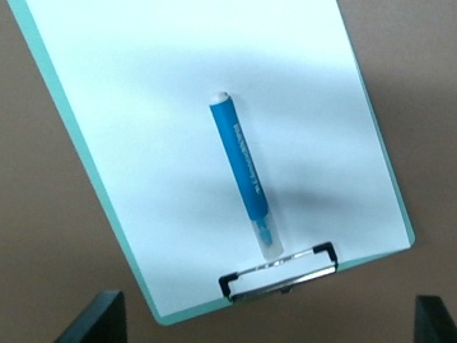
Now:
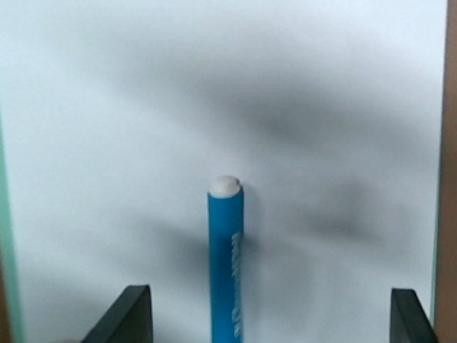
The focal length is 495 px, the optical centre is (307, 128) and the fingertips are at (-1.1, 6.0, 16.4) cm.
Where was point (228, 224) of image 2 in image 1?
[227, 119]
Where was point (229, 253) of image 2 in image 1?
[235, 137]
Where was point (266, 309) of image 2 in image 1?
[275, 176]
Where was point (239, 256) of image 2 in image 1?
[243, 140]
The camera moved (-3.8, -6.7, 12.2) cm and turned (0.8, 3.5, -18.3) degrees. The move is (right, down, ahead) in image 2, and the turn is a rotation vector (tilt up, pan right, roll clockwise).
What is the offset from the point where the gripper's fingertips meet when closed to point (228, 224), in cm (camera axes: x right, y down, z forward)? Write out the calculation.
In image 1: (227, 119)
Lens distortion: small
With the camera's turn undone = (227, 119) rotated by (-0.8, -3.5, 18.3) degrees = (202, 96)
Disparity in y = 96 - 224 = -128 px
Pixels from centre = 96 - 128 = -32 px
Depth = (focal length * move down - pixels from centre * move ahead) / disparity = (495 * (-6.7) - (-32) * 12.2) / (-128) = (-3316.5 - (-390.4)) / (-128) = -2926.1 / (-128) = 22.9 cm
Right of the camera = (x - centre x) * depth / focal length = (228 - 307) * 22.9 / 495 = -3.7 cm
Down from the camera = (y - centre y) * depth / focal length = (224 - 128) * 22.9 / 495 = 4.4 cm
Offset = (right, down, depth) - fingertips = (-3.7, 4.4, 22.9) - (-1.1, 6.0, 16.4) = (-2.6, -1.6, 6.5) cm
Between the fingers? no
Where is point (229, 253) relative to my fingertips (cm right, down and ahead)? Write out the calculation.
In image 1: (235, 137)
Lens distortion: small
With the camera's turn undone = (235, 137) rotated by (-0.8, -3.5, 18.3) degrees = (204, 116)
Disparity in y = 116 - 253 = -137 px
Pixels from centre = 116 - 128 = -12 px
Depth = (focal length * move down - pixels from centre * move ahead) / disparity = (495 * (-6.7) - (-12) * 12.2) / (-137) = (-3316.5 - (-146.4)) / (-137) = -3170.1 / (-137) = 23.1 cm
Right of the camera = (x - centre x) * depth / focal length = (229 - 307) * 23.1 / 495 = -3.6 cm
Down from the camera = (y - centre y) * depth / focal length = (253 - 128) * 23.1 / 495 = 5.8 cm
Offset = (right, down, depth) - fingertips = (-3.6, 5.8, 23.1) - (-1.1, 6.0, 16.4) = (-2.5, -0.2, 6.7) cm
Between the fingers? no
